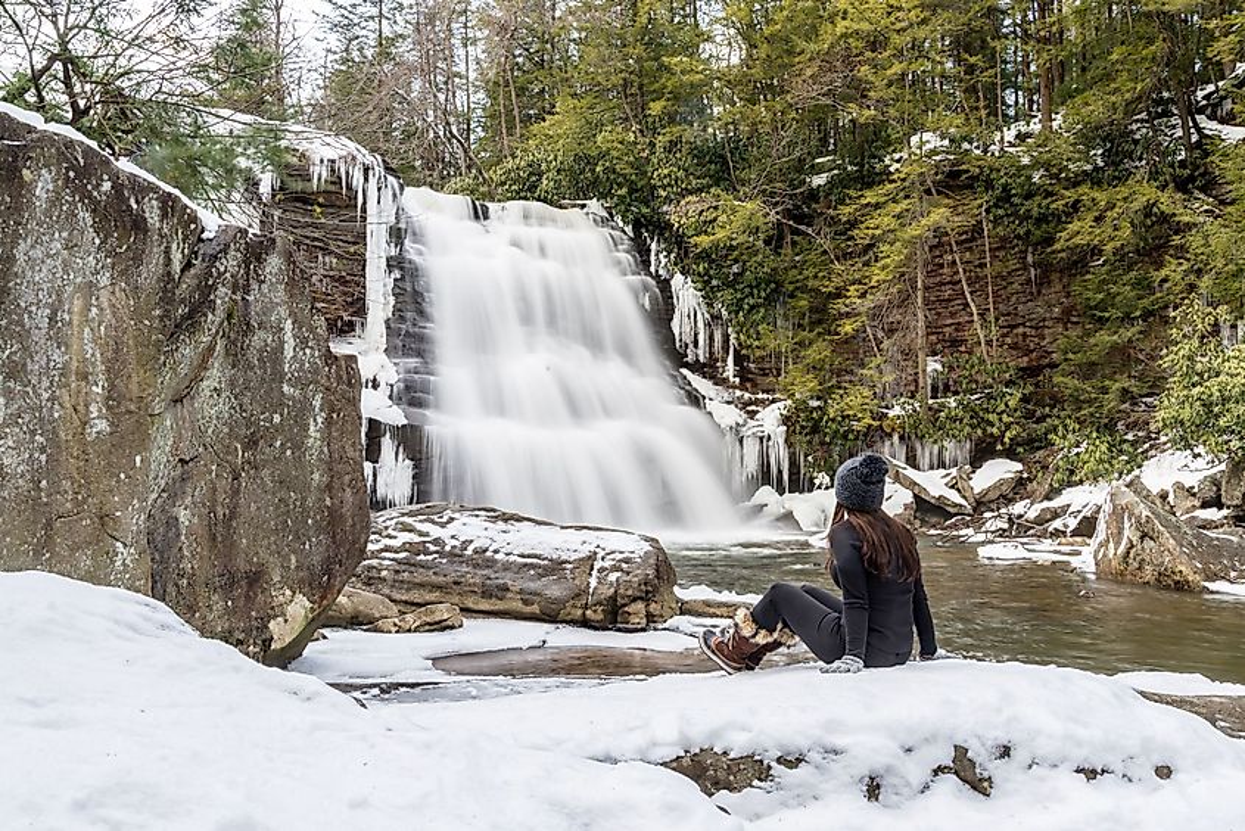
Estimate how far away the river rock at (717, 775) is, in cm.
269.3
